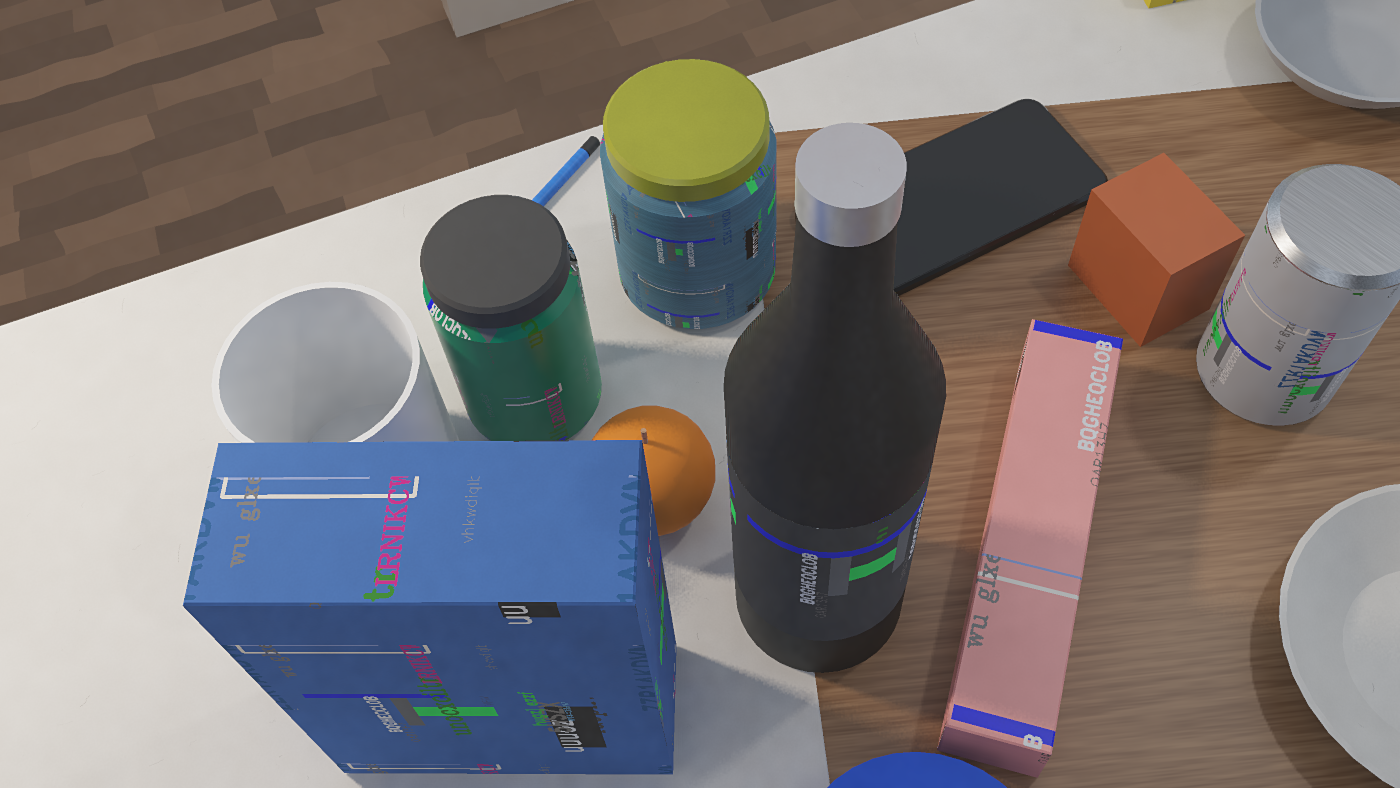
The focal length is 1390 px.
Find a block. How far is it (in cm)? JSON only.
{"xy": [1153, 248], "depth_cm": 64.8}
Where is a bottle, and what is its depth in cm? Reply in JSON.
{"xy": [832, 419], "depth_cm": 44.0}
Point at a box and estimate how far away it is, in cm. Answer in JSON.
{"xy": [447, 601], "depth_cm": 43.2}
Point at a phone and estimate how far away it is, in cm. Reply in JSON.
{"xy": [987, 189], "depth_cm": 73.8}
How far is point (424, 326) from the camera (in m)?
0.72
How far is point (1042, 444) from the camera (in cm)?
62.8
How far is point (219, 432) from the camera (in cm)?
69.3
